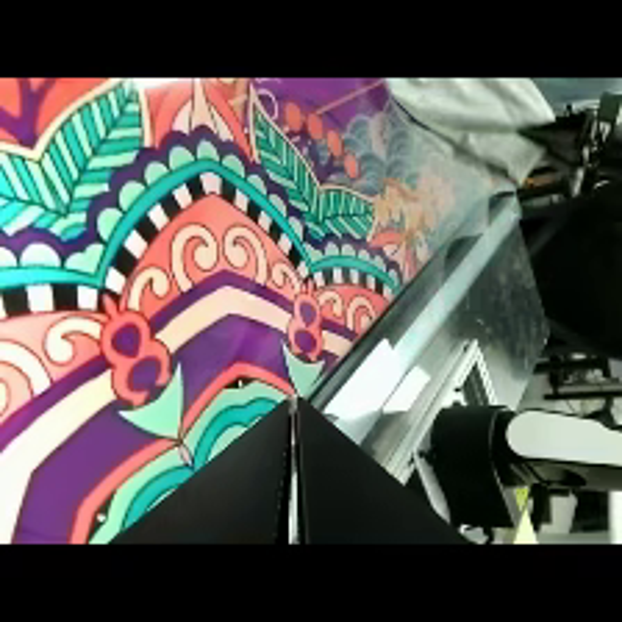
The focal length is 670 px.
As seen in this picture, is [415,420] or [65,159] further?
[415,420]

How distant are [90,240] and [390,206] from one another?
42.9 cm

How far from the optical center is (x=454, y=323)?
88.8cm

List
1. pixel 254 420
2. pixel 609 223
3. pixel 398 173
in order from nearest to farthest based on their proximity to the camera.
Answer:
1. pixel 254 420
2. pixel 398 173
3. pixel 609 223

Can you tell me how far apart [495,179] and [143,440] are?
799 mm

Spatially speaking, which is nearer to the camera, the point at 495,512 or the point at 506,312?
the point at 495,512

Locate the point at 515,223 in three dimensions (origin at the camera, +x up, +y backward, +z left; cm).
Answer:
(16.5, -111.4, -37.6)

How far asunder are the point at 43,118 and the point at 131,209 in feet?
0.277

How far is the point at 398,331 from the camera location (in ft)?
2.522

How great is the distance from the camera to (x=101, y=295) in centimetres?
45.0

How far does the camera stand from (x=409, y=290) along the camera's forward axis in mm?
806

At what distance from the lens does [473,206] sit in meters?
0.987

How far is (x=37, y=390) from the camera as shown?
0.407 m

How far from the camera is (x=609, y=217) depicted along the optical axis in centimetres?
154.8

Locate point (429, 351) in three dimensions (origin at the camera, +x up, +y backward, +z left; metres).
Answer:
(-0.036, -0.823, -0.171)

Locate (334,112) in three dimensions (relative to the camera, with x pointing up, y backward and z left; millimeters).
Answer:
(222, -705, -47)

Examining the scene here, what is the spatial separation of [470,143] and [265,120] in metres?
0.489

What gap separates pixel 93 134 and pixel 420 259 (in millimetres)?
485

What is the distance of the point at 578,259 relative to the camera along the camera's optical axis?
1598 mm

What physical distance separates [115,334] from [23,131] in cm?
14.1

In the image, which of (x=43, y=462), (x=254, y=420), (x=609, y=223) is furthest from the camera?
(x=609, y=223)

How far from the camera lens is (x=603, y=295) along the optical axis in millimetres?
1574

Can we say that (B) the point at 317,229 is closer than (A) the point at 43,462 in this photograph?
No
